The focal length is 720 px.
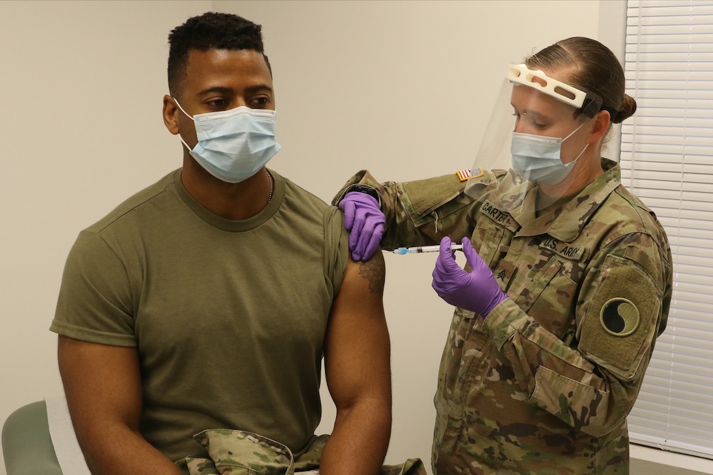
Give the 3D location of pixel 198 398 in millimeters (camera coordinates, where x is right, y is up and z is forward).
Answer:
(-332, -339, 1506)

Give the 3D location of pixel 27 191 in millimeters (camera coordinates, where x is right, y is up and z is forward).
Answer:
(-1193, 166, 2590)

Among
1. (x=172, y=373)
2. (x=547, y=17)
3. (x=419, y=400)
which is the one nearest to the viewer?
(x=172, y=373)

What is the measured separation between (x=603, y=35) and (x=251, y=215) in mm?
1507

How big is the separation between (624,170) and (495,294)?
117cm

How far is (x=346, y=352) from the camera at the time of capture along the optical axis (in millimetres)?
1609

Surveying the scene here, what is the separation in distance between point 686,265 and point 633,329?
1.10m

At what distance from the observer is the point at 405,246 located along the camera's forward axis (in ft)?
6.94

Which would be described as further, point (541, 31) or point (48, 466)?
point (541, 31)

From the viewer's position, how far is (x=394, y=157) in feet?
9.68

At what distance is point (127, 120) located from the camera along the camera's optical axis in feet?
9.75

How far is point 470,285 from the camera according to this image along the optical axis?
162 cm

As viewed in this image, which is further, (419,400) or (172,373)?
(419,400)

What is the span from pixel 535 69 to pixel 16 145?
185 centimetres

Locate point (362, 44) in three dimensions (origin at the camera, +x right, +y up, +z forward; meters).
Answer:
(0.02, 0.80, 2.96)

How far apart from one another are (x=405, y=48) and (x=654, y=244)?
61.9 inches

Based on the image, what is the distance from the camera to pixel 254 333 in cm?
151

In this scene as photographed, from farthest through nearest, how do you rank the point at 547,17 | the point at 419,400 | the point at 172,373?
the point at 419,400
the point at 547,17
the point at 172,373

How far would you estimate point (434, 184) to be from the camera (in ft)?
6.60

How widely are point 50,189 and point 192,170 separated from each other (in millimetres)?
1347

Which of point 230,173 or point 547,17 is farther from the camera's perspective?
point 547,17

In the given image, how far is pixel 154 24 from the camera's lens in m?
3.07

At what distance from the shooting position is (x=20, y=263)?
8.47 feet
